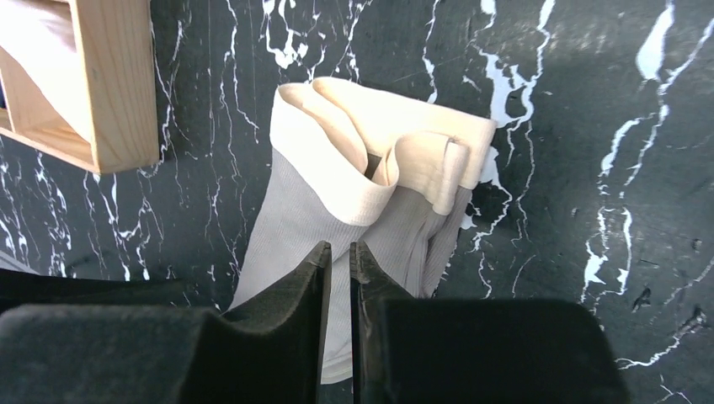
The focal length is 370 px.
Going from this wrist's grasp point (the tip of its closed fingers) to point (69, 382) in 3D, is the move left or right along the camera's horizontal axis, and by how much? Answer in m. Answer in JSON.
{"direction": "left", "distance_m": 0.016}

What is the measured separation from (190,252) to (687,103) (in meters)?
0.343

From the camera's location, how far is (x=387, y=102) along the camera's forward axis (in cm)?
19.5

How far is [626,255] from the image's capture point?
0.172 metres

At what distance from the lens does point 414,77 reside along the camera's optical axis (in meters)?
0.191

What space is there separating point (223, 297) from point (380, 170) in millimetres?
211

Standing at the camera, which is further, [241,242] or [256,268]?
[241,242]

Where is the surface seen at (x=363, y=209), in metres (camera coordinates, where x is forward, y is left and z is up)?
(0.179, -0.003, -0.002)

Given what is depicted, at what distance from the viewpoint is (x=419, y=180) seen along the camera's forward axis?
0.630 feet

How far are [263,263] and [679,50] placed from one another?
0.250 meters

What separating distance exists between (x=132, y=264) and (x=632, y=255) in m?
0.417

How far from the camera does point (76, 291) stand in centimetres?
19.8

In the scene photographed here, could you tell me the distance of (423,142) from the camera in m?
0.182

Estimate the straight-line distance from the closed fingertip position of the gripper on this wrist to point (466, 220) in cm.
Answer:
8.6

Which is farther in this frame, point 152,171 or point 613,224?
point 152,171

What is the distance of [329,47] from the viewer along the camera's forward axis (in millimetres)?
208

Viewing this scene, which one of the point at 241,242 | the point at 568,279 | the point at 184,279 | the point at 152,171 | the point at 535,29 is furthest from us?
the point at 184,279

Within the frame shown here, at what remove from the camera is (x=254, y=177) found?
0.262 m

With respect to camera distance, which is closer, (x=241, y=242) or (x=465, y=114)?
(x=465, y=114)

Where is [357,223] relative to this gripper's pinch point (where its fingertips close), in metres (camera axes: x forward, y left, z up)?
(0.036, -0.008, 0.009)

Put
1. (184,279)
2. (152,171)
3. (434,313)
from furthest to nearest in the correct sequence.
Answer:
(184,279) → (152,171) → (434,313)

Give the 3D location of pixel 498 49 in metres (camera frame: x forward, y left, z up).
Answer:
(0.171, -0.066, 0.074)

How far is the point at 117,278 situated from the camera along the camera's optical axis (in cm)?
39.6

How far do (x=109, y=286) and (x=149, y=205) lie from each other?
0.136m

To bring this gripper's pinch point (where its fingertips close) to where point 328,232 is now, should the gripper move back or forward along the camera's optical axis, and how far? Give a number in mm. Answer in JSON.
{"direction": "forward", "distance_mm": 61}

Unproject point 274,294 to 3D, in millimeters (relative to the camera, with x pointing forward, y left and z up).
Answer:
(90, 21, -22)

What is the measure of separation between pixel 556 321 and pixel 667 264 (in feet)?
0.597
